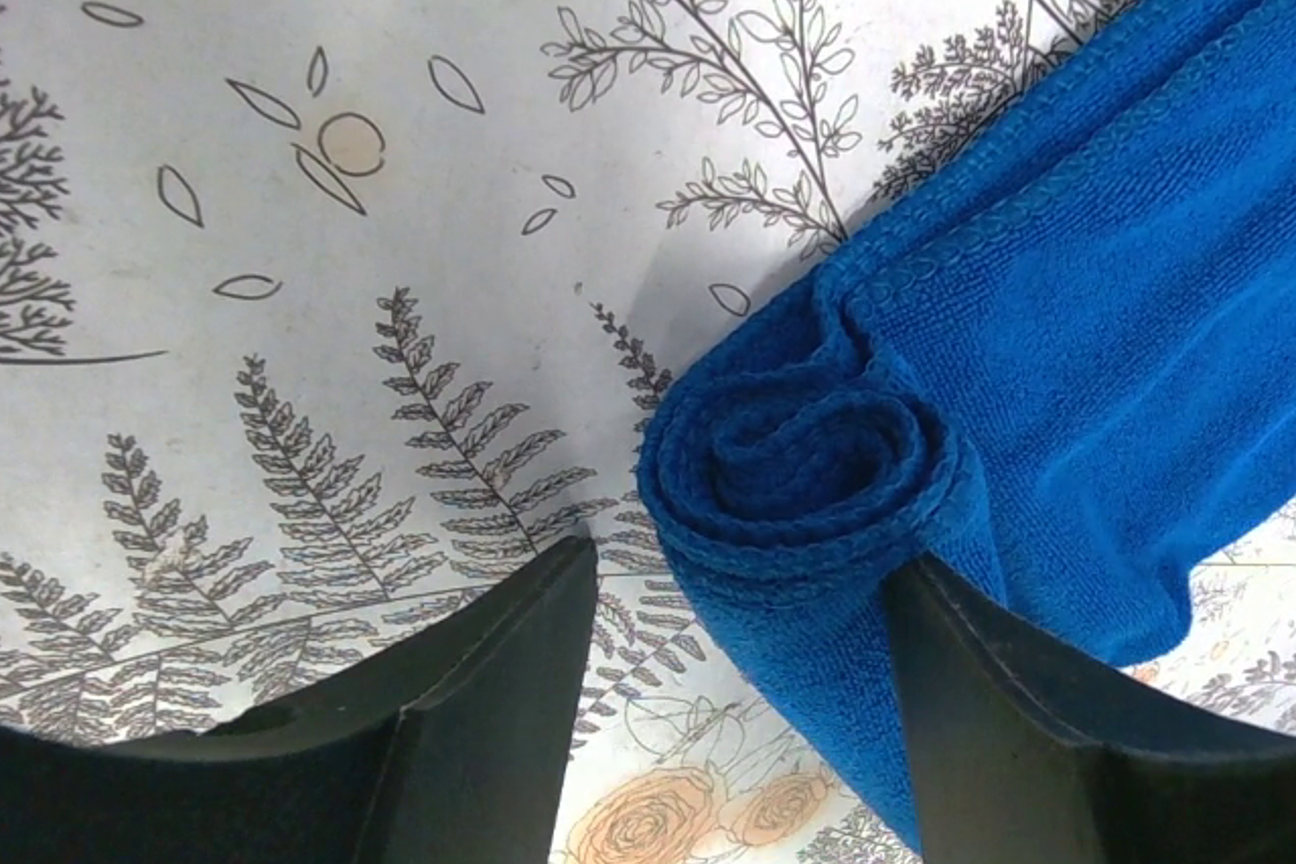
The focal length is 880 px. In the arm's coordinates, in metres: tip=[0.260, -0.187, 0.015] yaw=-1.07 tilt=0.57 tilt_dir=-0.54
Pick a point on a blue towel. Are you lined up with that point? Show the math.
Blue towel: at (1276, 201)
Going straight down, the gripper lands at: (737, 557)
Offset right in the image ≈ 0.125 m
Offset up in the image ≈ 0.042 m
Image right, in the arm's axes = (cos(yaw), sin(yaw)) = (cos(-1.07), sin(-1.07)) = (0.480, -0.877)
Image up, in the arm's axes = (-sin(yaw), cos(yaw)) = (0.877, 0.480)
Move = offset right × image right + offset up × image up = 0.125 × (0.480, -0.877) + 0.042 × (0.877, 0.480) = (0.097, -0.089) m
Target = tip + move = (0.260, -0.187) + (0.097, -0.089) = (0.357, -0.276) m
Distance to move = √(0.097² + (-0.089)²) = 0.132 m
Lined up (within 0.02 m)? 0.132 ≥ 0.02, so no
